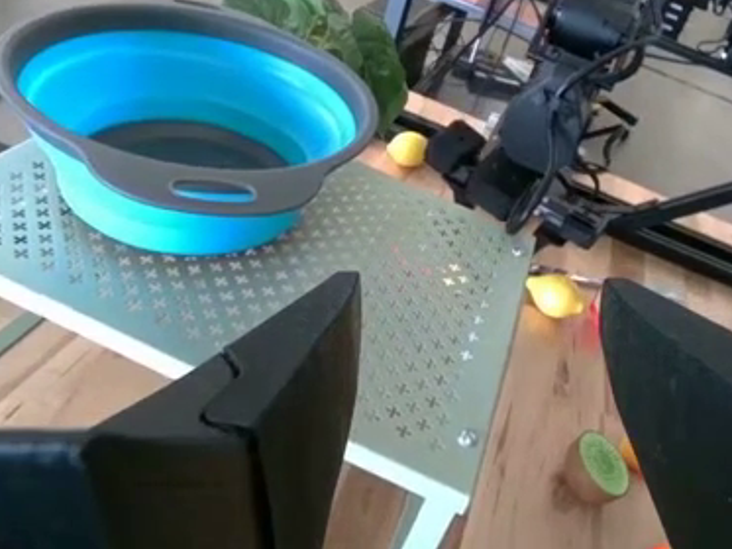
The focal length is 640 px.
Q: What is the depth value of the blue bowl at (193, 116) (millimeters)?
A: 430 mm
Q: Based on this photo, what's the distance between the blue bowl at (193, 116) and the yellow fruit at (407, 148) (millimeters)?
A: 373 mm
Q: Is the blue bowl at (193, 116) more than 390 mm in width?
A: no
Q: I'd like the distance from the camera to the yellow fruit at (407, 148). Measure in millimeters.
A: 777 mm
